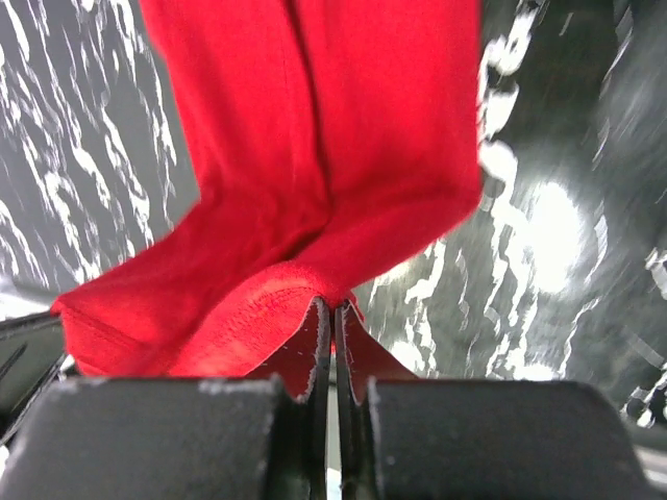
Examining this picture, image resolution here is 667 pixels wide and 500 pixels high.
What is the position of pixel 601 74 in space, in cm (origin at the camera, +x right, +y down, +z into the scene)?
(12.9, -8.8, 19.8)

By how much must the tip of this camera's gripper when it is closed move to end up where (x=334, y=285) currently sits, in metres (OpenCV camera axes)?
(0.000, -0.008, -0.003)

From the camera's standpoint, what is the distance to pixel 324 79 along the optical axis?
0.26 metres

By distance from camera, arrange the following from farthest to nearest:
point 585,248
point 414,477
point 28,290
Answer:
point 28,290 → point 585,248 → point 414,477

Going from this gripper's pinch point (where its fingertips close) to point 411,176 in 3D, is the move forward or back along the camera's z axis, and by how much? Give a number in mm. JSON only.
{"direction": "forward", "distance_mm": 106}

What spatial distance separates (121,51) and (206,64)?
0.10 meters

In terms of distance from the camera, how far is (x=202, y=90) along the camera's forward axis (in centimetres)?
29.5

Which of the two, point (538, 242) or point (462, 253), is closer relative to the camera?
point (538, 242)

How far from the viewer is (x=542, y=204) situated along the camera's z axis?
0.771 ft

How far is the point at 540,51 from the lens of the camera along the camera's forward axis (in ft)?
0.67

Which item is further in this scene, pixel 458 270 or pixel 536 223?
pixel 458 270

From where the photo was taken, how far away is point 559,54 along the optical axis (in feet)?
0.66

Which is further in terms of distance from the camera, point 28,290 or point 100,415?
point 28,290

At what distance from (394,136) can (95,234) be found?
374 mm

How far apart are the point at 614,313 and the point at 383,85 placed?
7.66 inches

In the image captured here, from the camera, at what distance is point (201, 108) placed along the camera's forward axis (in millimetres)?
299

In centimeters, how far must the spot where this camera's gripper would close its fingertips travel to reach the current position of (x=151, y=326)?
14.7

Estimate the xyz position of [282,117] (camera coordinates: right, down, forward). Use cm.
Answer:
(-3.8, -9.5, 28.1)

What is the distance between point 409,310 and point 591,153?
15.8 centimetres

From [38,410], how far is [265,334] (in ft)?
0.45

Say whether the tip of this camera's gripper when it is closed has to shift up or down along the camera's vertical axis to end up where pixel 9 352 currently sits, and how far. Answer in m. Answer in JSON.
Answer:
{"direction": "down", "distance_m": 0.036}

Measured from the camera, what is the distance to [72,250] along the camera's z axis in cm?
49.4

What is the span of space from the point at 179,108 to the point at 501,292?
0.28 meters

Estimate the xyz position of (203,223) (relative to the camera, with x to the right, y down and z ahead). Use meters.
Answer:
(-0.106, -0.024, 0.321)

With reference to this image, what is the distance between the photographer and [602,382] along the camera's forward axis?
0.26 meters

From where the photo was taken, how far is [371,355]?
9.1 cm

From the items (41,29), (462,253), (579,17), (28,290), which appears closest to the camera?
(579,17)
